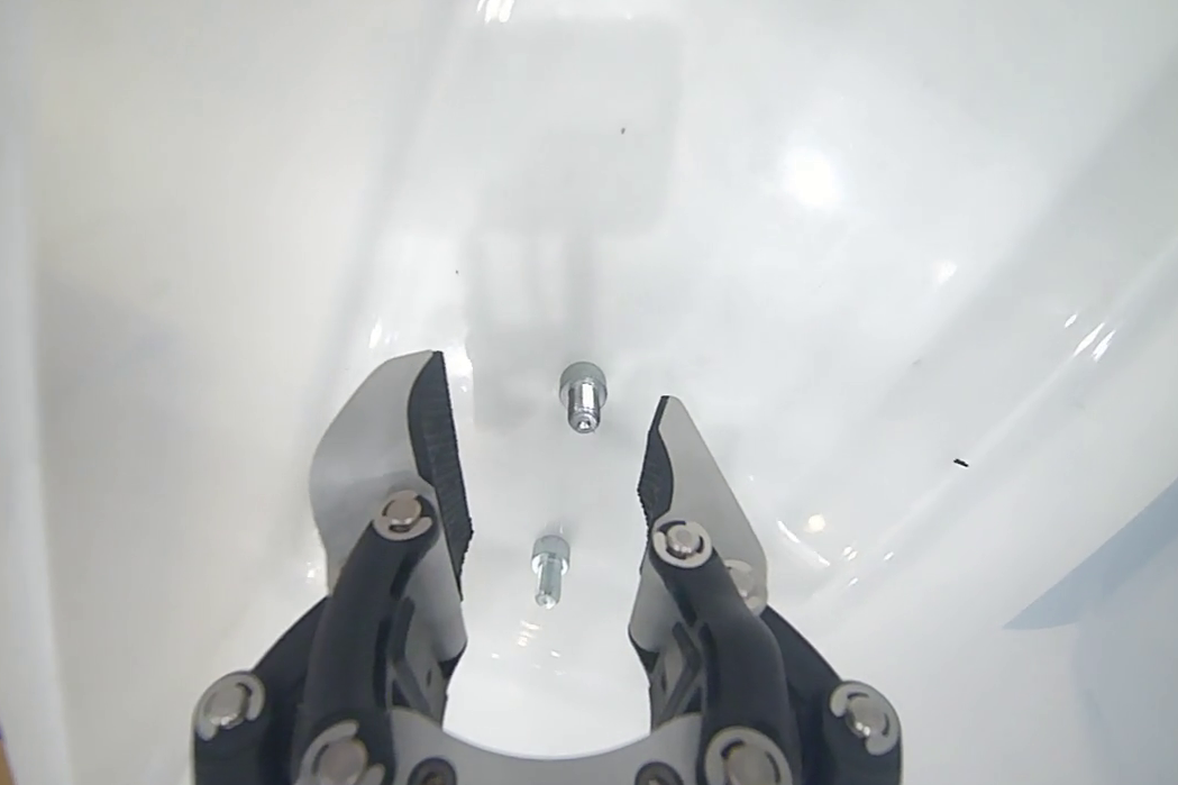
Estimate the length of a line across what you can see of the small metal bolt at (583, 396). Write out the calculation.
Actual size ≈ 1.9 cm
Edges: (583, 362), (583, 432)
Size in pixels = 432 - 362 = 70 px
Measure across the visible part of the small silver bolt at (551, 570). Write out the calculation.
Actual size ≈ 2.3 cm
Edges: (551, 534), (551, 606)
Size in pixels = 606 - 534 = 72 px
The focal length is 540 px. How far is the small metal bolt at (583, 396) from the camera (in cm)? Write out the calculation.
Distance = focal length · actual size / size in pixels = 540 · 1.9 / 70 = 14.7 cm
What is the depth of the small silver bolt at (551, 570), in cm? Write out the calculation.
Distance = focal length · actual size / size in pixels = 540 · 2.3 / 72 = 17.2 cm
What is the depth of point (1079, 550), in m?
0.170
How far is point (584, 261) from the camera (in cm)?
13.2
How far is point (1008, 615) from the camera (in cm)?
18.8
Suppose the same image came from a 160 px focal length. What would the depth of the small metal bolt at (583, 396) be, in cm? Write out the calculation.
Distance = focal length · actual size / size in pixels = 160 · 1.9 / 70 = 4.3 cm
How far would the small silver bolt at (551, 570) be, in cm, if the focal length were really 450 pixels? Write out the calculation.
Distance = focal length · actual size / size in pixels = 450 · 2.3 / 72 = 14.4 cm
